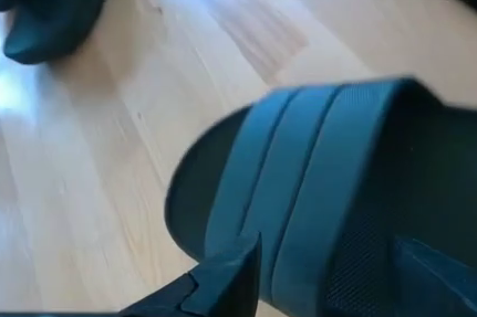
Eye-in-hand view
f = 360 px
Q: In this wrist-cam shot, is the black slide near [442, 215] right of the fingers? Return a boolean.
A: true
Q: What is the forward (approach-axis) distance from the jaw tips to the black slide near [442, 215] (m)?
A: 0.018 metres
